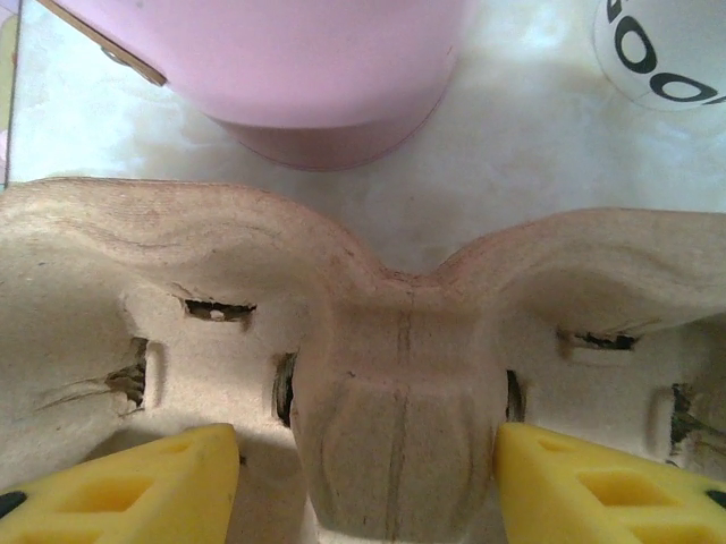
Is the brown pulp carrier located at (396, 317) or is the surface at (356, 105) the farther one from the camera? The surface at (356, 105)
What's the z-distance of the surface at (179, 185) from the camera? About 9.1 cm
farther from camera: the surface at (660, 300) than the surface at (34, 172)? No
Straight-line distance, the brown pulp carrier located at (396, 317) to the surface at (314, 346)? About 2.2 cm
how far away is the surface at (151, 203) from the camera in this shot About 8.9 cm
